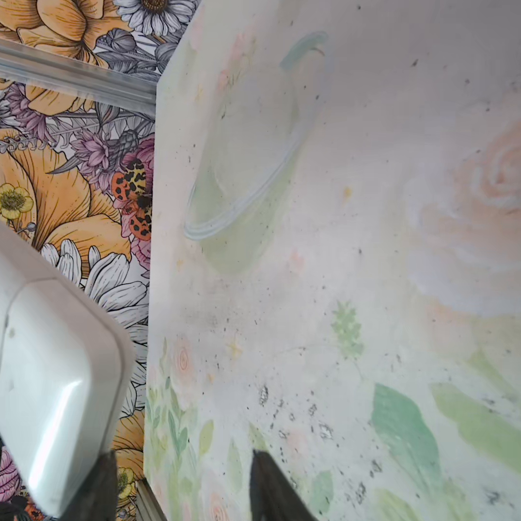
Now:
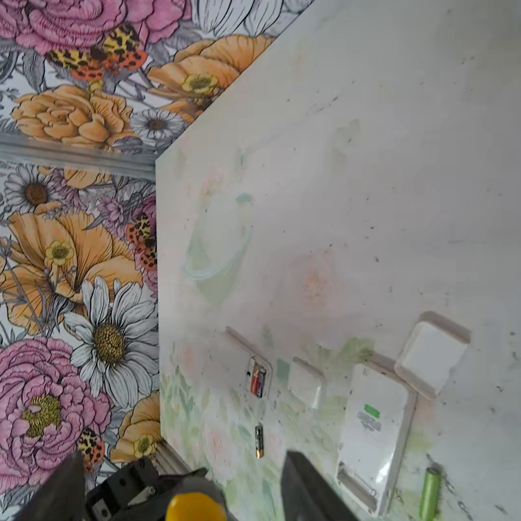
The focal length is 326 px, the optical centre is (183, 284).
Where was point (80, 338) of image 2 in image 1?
hidden
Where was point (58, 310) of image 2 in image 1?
hidden
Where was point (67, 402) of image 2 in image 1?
hidden
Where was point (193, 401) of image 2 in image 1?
[186, 435]
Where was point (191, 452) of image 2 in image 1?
[180, 518]
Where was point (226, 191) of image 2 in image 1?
[262, 61]
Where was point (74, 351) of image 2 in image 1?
hidden
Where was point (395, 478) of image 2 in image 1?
out of view
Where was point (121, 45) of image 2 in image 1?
out of view
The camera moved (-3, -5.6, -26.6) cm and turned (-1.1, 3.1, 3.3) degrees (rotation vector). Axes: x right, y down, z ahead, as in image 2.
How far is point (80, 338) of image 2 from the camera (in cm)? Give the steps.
In image 1: hidden, so can't triangulate
Depth by eye ≈ 83.9 cm
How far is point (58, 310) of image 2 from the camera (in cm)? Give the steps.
In image 1: hidden, so can't triangulate
Depth by eye ≈ 81.8 cm
